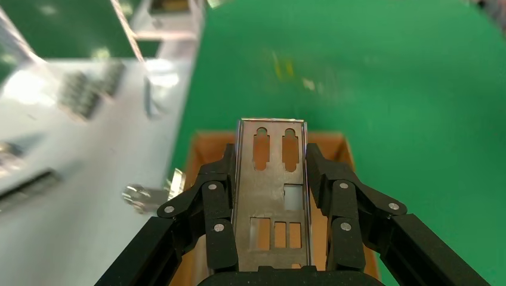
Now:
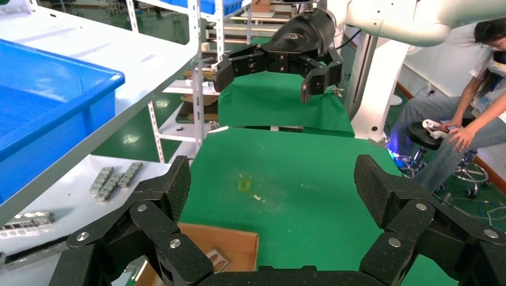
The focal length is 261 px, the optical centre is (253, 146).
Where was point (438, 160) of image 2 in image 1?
hidden
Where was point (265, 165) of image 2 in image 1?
[305, 39]
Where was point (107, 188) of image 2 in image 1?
[84, 103]
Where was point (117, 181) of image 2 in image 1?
[96, 92]
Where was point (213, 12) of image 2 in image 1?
out of view
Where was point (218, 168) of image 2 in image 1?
[238, 51]
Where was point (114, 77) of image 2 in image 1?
out of view
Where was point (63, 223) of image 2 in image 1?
[37, 158]
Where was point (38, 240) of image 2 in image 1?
[11, 182]
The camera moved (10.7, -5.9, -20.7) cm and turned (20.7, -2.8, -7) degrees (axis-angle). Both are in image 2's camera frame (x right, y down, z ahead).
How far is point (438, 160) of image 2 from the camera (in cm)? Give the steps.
In image 1: hidden, so can't triangulate
Depth ≈ 163.0 cm
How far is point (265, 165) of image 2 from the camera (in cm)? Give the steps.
In image 1: (305, 39)
Lens distortion: small
Without the rotation = (305, 39) rotated by (-20.7, 2.8, 7) degrees = (321, 145)
Disparity in x = 321 - 265 = 56 px
Pixels from centre = 321 - 253 = 68 px
Depth = (focal length * move right - pixels from centre * move ahead) / disparity = (261 * 10.7 - 68 * (-20.7)) / 56 = (2792.7 - (-1407.6)) / 56 = 4200.3 / 56 = 75.0 cm
